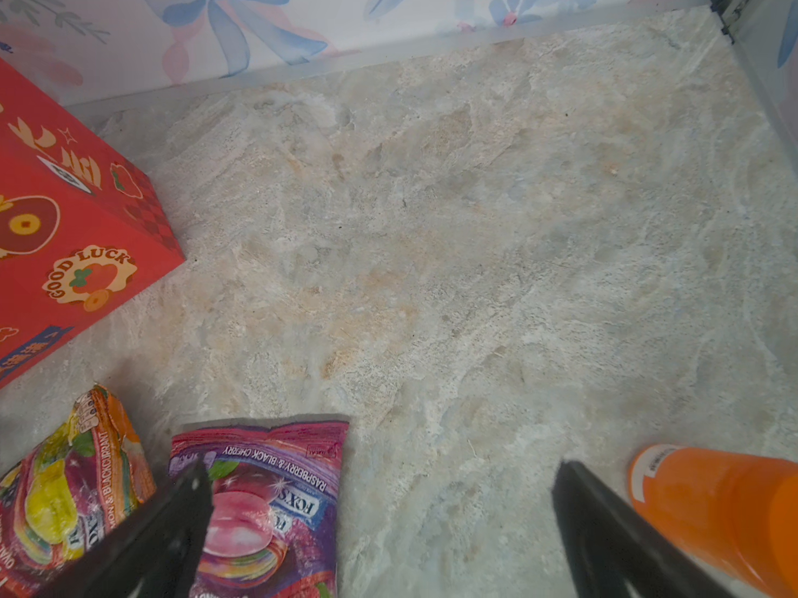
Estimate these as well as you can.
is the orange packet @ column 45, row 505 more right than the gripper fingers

no

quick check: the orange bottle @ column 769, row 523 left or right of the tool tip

Easy: right.

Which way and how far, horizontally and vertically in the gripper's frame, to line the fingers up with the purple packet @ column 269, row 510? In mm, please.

Shift 69 millimeters left and 138 millimeters down.

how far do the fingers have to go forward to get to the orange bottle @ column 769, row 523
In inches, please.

Still 0.8 inches.

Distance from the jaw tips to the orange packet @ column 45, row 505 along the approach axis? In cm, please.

Around 8.9 centimeters to go.

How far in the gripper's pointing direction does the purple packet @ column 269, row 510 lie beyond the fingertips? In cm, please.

8.0 centimeters forward.

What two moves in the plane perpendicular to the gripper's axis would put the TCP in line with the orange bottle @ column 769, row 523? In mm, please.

Go 147 millimeters right and 53 millimeters down.

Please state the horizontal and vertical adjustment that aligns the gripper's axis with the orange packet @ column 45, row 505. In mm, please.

Shift 219 millimeters left and 146 millimeters down.

